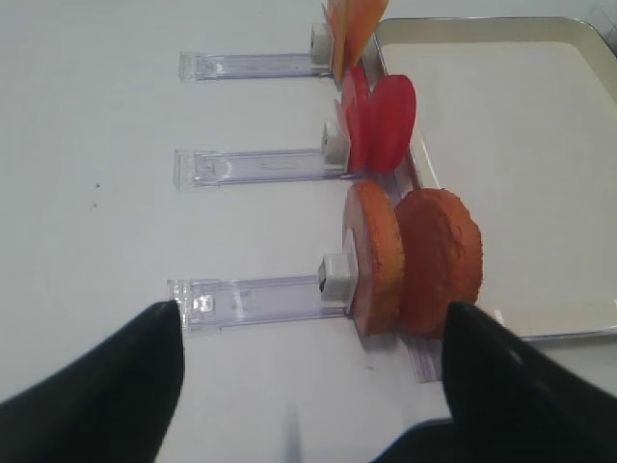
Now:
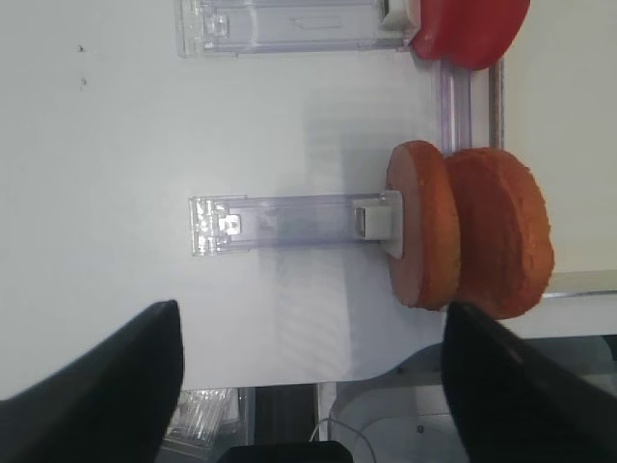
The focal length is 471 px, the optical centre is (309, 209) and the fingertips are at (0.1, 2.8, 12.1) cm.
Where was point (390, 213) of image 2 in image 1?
[347, 257]
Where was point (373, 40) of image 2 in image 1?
[322, 173]
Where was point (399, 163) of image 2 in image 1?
[350, 204]
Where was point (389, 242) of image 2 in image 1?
[348, 285]
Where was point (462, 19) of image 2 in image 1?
[375, 124]
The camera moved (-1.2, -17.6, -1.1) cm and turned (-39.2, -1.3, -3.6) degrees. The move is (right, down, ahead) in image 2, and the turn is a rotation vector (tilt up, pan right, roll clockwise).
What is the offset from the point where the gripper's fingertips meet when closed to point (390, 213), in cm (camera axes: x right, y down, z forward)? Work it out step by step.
In image 1: (347, 257)
Lens distortion: small
Without the rotation = (347, 257) rotated by (39.2, 1.3, 3.6) degrees = (375, -98)
Shift in y = -98 - 213 = -311 px
Pixels from centre = -98 - 209 = -307 px
Depth = (focal length × move down - pixels from centre × move ahead) / shift = (471 × (-17.6) - (-307) × (-1.1)) / (-311) = (-8289.6 - 337.7) / (-311) = -8627.3 / (-311) = 27.7 cm
Right of the camera = (x - centre x) × depth / focal length = (390 - 309) × 27.7 / 471 = 4.8 cm
Down from the camera = (y - centre y) × depth / focal length = (213 - 209) × 27.7 / 471 = 0.2 cm
From the fingertips = (right, down, depth) - fingertips = (4.8, 0.2, 27.7) - (0.1, 2.8, 12.1) = (4.7, -2.6, 15.6) cm
Between the fingers? no
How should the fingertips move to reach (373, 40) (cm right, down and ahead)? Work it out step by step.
In image 1: (322, 173)
Lens distortion: small
Without the rotation = (322, 173) rotated by (39.2, 1.3, 3.6) degrees = (356, -237)
Shift in y = -237 - 40 = -277 px
Pixels from centre = -237 - 209 = -446 px
Depth = (focal length × move down - pixels from centre × move ahead) / shift = (471 × (-17.6) - (-446) × (-1.1)) / (-277) = (-8289.6 - 490.6) / (-277) = -8780.2 / (-277) = 31.7 cm
Right of the camera = (x - centre x) × depth / focal length = (373 - 309) × 31.7 / 471 = 4.3 cm
Down from the camera = (y - centre y) × depth / focal length = (40 - 209) × 31.7 / 471 = -11.4 cm
From the fingertips = (right, down, depth) - fingertips = (4.3, -11.4, 31.7) - (0.1, 2.8, 12.1) = (4.2, -14.2, 19.6) cm
Between the fingers? no
